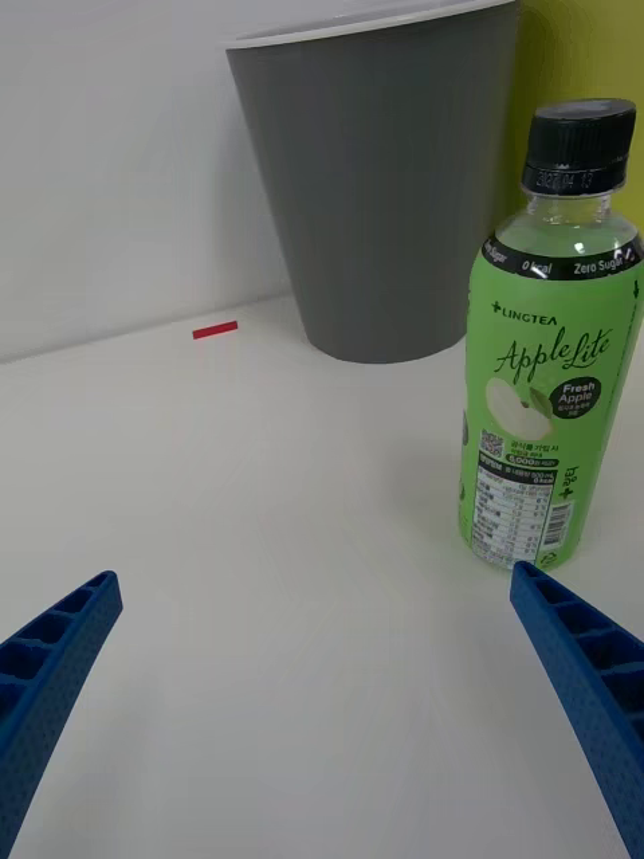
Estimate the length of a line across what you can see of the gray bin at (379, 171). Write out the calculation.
Physical size ≈ 23.3 cm
Edges: (369, 17), (437, 351)
Size in pixels = √((437 − 369)² + (351 − 17)²) = 341 px
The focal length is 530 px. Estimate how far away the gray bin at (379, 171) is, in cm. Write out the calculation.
Depth = focal length × physical size ÷ size in pixels = 530 × 23.3 ÷ 341 = 36.2 cm
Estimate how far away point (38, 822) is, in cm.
20.5
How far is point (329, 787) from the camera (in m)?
0.201
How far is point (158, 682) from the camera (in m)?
0.247
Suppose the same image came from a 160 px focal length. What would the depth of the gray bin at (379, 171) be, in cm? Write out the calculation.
Depth = focal length × physical size ÷ size in pixels = 160 × 23.3 ÷ 341 = 10.9 cm
